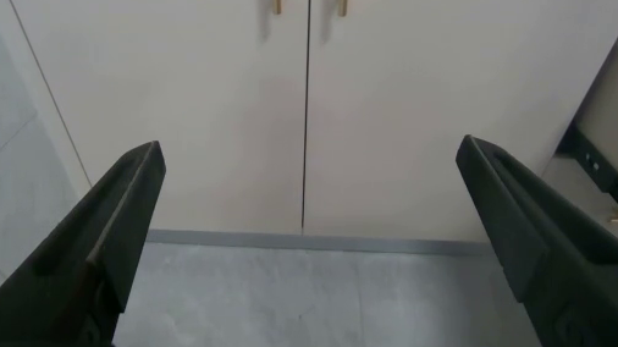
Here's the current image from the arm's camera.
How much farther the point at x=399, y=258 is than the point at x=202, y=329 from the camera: 15 centimetres.
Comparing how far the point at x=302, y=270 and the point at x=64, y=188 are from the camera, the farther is the point at x=302, y=270.
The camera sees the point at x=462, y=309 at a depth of 83 centimetres.
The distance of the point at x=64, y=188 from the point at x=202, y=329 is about 38 centimetres.
